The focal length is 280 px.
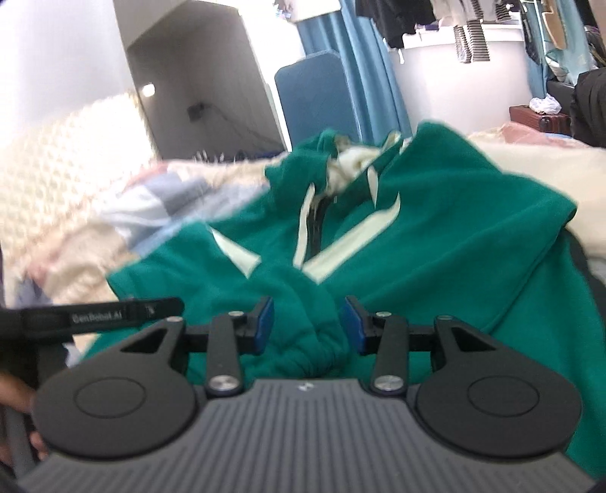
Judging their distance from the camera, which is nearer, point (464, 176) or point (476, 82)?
point (464, 176)

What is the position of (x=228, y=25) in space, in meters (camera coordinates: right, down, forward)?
(-0.461, -1.236, 1.247)

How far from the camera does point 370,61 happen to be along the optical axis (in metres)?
1.951

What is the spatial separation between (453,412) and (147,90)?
1.684 meters

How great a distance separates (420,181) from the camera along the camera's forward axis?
1.005ft

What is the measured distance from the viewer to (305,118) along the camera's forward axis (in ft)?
4.768

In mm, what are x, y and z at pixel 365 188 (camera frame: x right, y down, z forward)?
(80, -68, 379)

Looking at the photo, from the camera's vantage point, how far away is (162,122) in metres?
1.316

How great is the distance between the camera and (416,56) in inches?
72.56

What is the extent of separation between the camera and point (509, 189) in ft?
0.772

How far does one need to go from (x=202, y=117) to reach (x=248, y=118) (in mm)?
330

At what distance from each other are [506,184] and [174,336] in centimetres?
31.3

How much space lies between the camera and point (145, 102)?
119.4cm

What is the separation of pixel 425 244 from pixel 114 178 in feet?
4.264

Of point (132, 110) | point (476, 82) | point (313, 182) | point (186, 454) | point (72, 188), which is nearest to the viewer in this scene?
point (186, 454)

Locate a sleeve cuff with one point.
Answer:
(314, 357)

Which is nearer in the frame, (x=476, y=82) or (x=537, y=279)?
(x=537, y=279)

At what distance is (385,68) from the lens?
1939 millimetres
